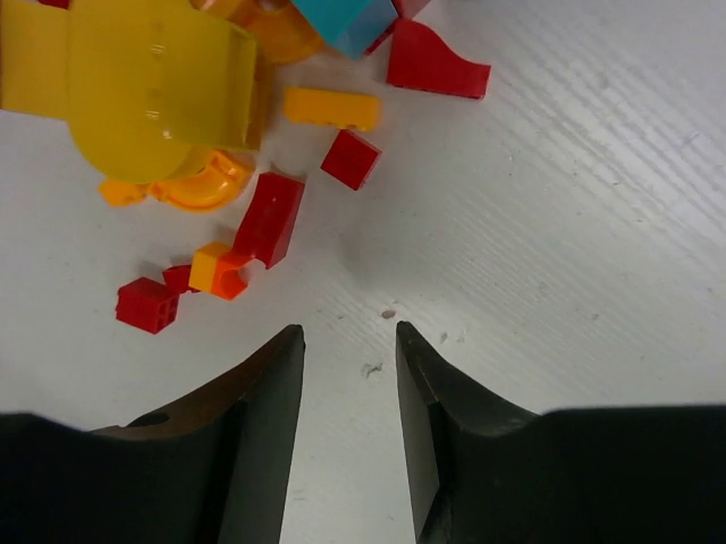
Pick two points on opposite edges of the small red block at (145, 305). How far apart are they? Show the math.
Physical span: about 2.1 cm
Edges: (137, 328), (155, 282)
Span in the image = sqrt((155 - 137)^2 + (328 - 282)^2) = 49 px
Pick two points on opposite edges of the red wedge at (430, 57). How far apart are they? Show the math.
Physical span: about 3.1 cm
Edges: (390, 51), (490, 67)
Span in the image = sqrt((490 - 390)^2 + (67 - 51)^2) = 101 px
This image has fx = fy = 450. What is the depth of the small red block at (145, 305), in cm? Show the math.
Distance from the camera = focal length * physical span / span in the image = 450 * 2.1 / 49 = 19.3 cm
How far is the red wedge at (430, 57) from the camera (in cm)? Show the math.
Distance from the camera = focal length * physical span / span in the image = 450 * 3.1 / 101 = 13.8 cm
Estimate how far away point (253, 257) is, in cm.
17.6
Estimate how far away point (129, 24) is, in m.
0.130
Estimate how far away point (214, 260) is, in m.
0.176
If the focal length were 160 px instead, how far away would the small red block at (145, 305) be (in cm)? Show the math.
Distance from the camera = focal length * physical span / span in the image = 160 * 2.1 / 49 = 6.9 cm
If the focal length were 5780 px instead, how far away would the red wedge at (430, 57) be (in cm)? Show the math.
Distance from the camera = focal length * physical span / span in the image = 5780 * 3.1 / 101 = 177.4 cm
